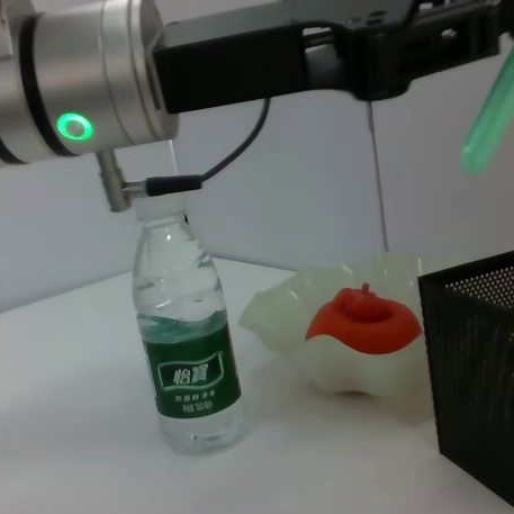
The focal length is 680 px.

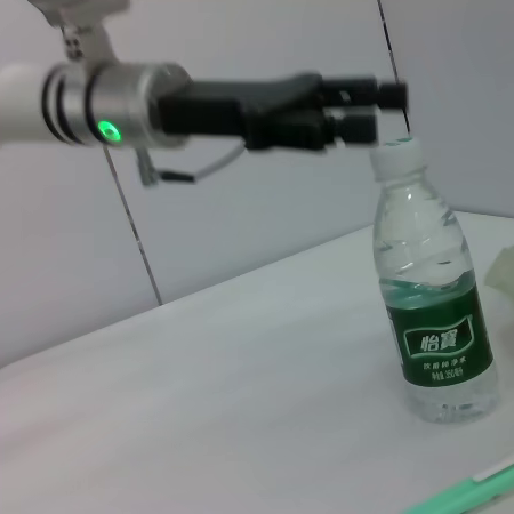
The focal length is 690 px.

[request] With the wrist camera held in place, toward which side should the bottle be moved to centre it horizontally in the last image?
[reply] left
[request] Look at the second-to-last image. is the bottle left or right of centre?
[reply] left
